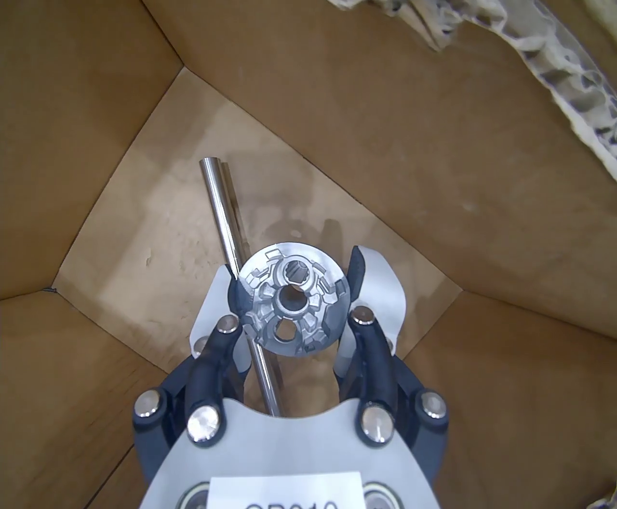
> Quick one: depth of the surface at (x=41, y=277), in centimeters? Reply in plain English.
In this image, the depth of the surface at (x=41, y=277) is roughly 17 cm.
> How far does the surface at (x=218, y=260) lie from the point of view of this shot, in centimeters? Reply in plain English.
The surface at (x=218, y=260) sits 19 cm from the camera.
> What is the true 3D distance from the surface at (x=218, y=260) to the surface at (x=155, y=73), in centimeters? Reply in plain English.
Taking depth into account, the surface at (x=218, y=260) and the surface at (x=155, y=73) are 14 cm apart.
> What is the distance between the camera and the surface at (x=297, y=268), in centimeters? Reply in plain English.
The distance from the camera to the surface at (x=297, y=268) is 11 cm.
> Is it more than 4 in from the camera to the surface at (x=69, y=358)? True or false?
True
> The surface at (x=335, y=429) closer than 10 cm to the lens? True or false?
True
